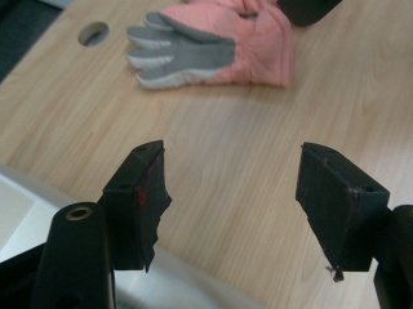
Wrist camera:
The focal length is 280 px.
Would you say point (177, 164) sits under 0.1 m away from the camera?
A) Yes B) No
B)
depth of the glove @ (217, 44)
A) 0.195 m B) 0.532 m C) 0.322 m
C)
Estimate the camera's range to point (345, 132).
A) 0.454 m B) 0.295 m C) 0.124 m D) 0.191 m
B)
